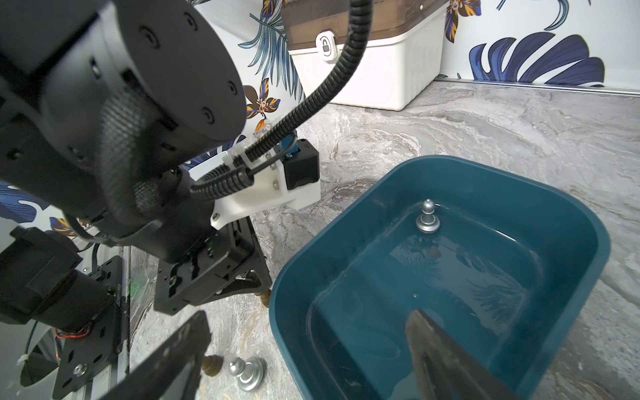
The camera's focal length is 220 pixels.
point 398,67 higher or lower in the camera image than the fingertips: higher
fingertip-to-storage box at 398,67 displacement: 0.160 m right, 0.101 m up, 0.406 m forward
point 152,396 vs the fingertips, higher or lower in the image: lower
